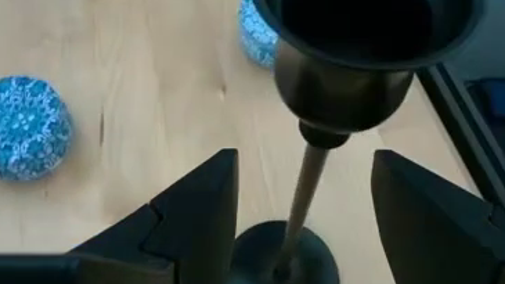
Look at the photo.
On which side, left or right, of the fingers is the small round blue patterned tin seen at [11, 133]?
Answer: left
How far should I advance the hand so its fingertips are level with the small round blue patterned tin seen at [11, 133] in mm?
Answer: 144
